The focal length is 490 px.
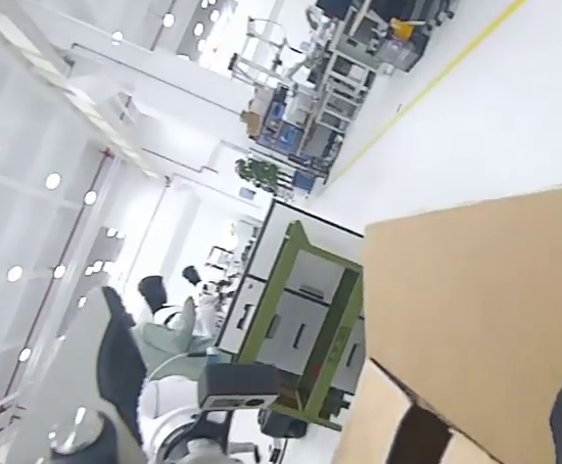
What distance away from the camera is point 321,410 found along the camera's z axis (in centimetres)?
182.1

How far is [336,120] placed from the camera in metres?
6.046

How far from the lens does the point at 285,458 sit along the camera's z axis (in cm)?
338.1

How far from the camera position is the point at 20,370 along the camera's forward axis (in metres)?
7.265

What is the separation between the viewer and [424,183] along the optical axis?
2908 mm

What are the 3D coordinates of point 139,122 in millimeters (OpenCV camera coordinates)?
(-1953, -1514, 7172)

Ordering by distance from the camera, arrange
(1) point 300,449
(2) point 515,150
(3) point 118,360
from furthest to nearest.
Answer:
(1) point 300,449 > (2) point 515,150 > (3) point 118,360

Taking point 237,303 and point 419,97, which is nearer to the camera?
point 237,303

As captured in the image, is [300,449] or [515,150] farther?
[300,449]

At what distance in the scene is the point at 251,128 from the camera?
6.357 m

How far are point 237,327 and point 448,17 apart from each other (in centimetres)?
314.9

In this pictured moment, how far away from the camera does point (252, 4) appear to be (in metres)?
6.725

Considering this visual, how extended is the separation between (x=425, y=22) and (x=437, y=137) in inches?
65.29

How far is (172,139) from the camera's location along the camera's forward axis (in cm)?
710.9

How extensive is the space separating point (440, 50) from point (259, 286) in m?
2.648

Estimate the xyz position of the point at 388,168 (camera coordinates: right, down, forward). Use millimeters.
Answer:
(834, -523, 3860)

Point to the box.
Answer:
[468, 294]

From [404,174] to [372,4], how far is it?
70.93 inches
